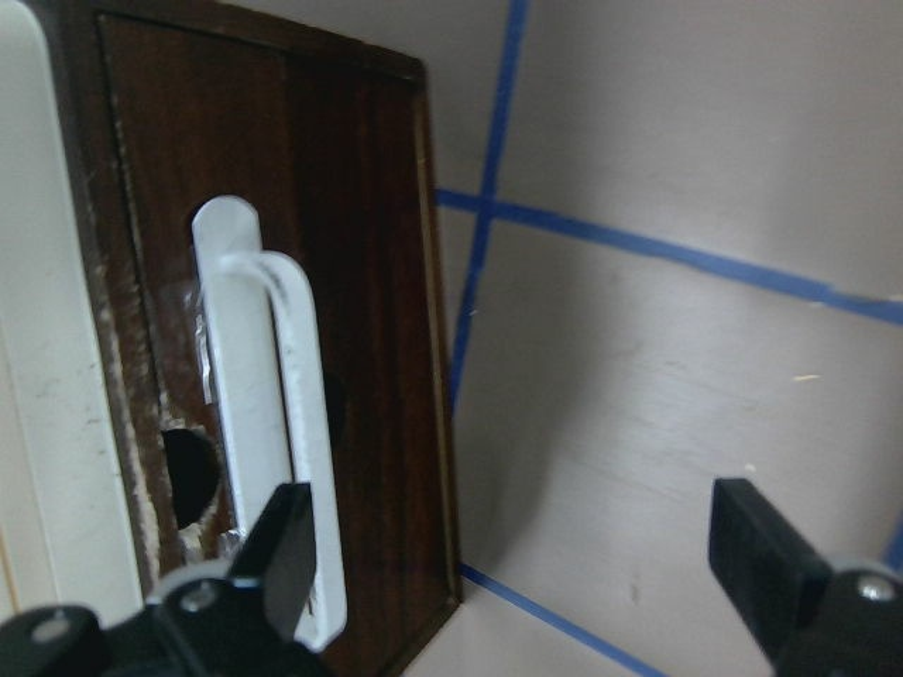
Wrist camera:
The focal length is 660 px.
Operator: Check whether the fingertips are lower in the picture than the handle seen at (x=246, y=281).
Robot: yes
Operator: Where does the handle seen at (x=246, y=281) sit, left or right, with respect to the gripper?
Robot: left
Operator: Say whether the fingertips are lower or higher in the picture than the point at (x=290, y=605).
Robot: higher
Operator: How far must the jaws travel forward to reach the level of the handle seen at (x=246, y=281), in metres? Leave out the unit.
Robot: 0.098
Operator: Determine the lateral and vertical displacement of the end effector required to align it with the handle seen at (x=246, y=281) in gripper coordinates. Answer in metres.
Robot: left: 0.096 and up: 0.040
